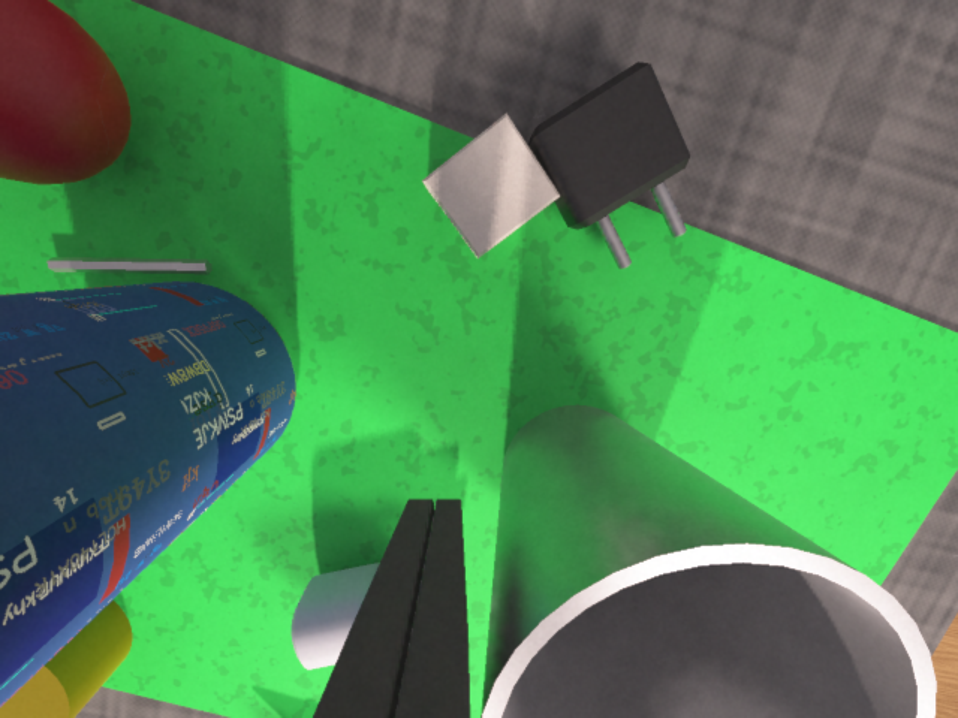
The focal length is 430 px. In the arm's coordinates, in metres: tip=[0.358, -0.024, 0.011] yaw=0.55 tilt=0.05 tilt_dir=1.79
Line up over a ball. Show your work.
Ball: pixel (56, 97)
Spot straight below the gripper: (444, 449)
Error right in the image ~ -0.086 m
Error up in the image ~ 0.104 m
Image right, in the arm's axes = (cos(yaw), sin(yaw)) = (cos(0.55), sin(0.55)) = (0.853, 0.523)
Image up, in the arm's axes = (-sin(yaw), cos(yaw)) = (-0.523, 0.853)
Move = error right * image right + error up * image up = -0.086 * (0.853, 0.523) + 0.104 * (-0.523, 0.853) = (-0.128, 0.044) m
Goal = tip + move = (0.358, -0.024) + (-0.128, 0.044) = (0.230, 0.020) m
Distance to move = sqrt((-0.128)**2 + 0.044**2) = 0.135 m
Already lined up (within 0.02 m)? 0.135 >= 0.02, so no
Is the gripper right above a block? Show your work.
Block: pixel (491, 186)
Spot straight below the gripper: (444, 449)
Error right in the image ~ 0.015 m
Error up in the image ~ 0.089 m
Image right, in the arm's axes = (cos(yaw), sin(yaw)) = (cos(0.55), sin(0.55)) = (0.853, 0.523)
Image up, in the arm's axes = (-sin(yaw), cos(yaw)) = (-0.523, 0.853)
Move = error right * image right + error up * image up = 0.015 * (0.853, 0.523) + 0.089 * (-0.523, 0.853) = (-0.034, 0.084) m
Goal = tip + move = (0.358, -0.024) + (-0.034, 0.084) = (0.324, 0.060) m
Distance to move = sqrt((-0.034)**2 + 0.084**2) = 0.091 m
Lined up (within 0.02 m)? 0.091 >= 0.02, so no
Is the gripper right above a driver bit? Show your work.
Driver bit: pixel (129, 265)
Spot straight below the gripper: (444, 449)
Error right in the image ~ -0.099 m
Error up in the image ~ 0.066 m
Image right, in the arm's axes = (cos(yaw), sin(yaw)) = (cos(0.55), sin(0.55)) = (0.853, 0.523)
Image up, in the arm's axes = (-sin(yaw), cos(yaw)) = (-0.523, 0.853)
Move = error right * image right + error up * image up = -0.099 * (0.853, 0.523) + 0.066 * (-0.523, 0.853) = (-0.119, 0.005) m
Goal = tip + move = (0.358, -0.024) + (-0.119, 0.005) = (0.239, -0.019) m
Distance to move = sqrt((-0.119)**2 + 0.005**2) = 0.119 m
Lined up (within 0.02 m)? 0.119 >= 0.02, so no
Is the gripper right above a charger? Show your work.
Charger: pixel (328, 614)
Spot straight below the gripper: (444, 449)
Error right in the image ~ -0.038 m
Error up in the image ~ -0.047 m
Image right, in the arm's axes = (cos(yaw), sin(yaw)) = (cos(0.55), sin(0.55)) = (0.853, 0.523)
Image up, in the arm's axes = (-sin(yaw), cos(yaw)) = (-0.523, 0.853)
Move = error right * image right + error up * image up = -0.038 * (0.853, 0.523) + (-0.047) * (-0.523, 0.853) = (-0.008, -0.060) m
Goal = tip + move = (0.358, -0.024) + (-0.008, -0.060) = (0.350, -0.084) m
Distance to move = sqrt((-0.008)**2 + (-0.060)**2) = 0.061 m
Lined up (within 0.02 m)? 0.061 >= 0.02, so no
